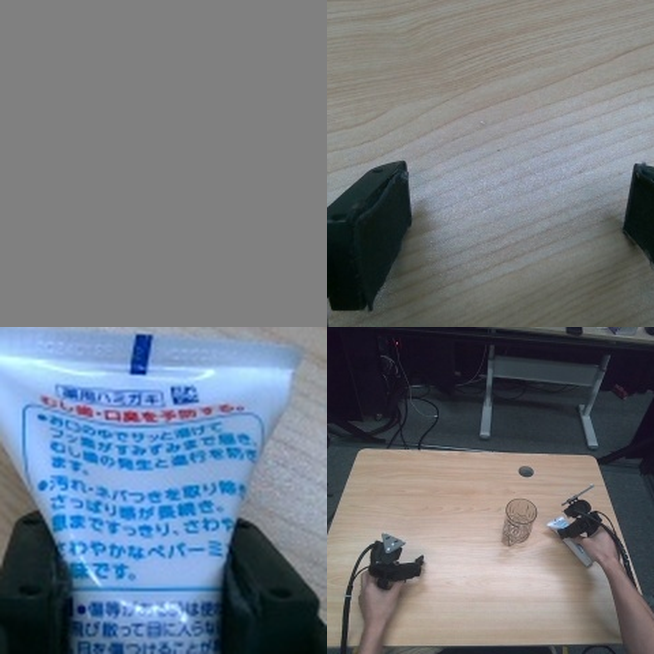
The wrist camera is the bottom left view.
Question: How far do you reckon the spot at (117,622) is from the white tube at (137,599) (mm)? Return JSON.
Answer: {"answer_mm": 5}

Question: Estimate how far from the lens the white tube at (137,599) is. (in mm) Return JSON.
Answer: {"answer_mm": 82}

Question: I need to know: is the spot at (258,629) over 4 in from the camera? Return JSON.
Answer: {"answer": false}

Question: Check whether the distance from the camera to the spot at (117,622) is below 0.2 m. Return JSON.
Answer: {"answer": true}

